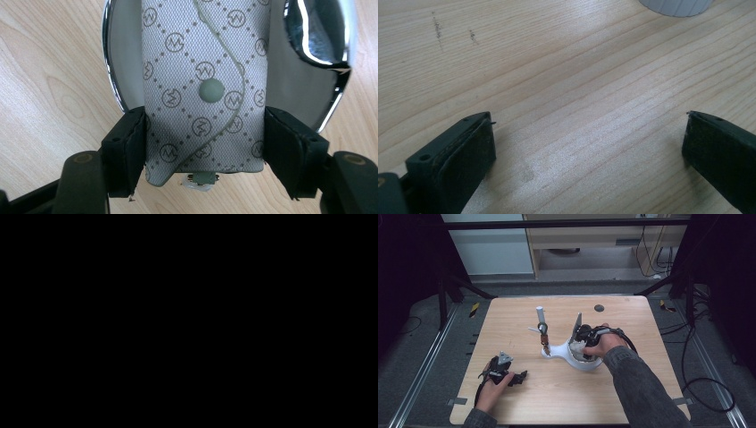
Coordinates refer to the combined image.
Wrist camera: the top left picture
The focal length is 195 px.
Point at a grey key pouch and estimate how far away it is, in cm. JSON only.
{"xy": [205, 89], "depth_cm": 7.5}
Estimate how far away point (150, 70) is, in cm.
7.6
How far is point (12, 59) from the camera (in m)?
0.16
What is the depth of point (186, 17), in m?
0.07
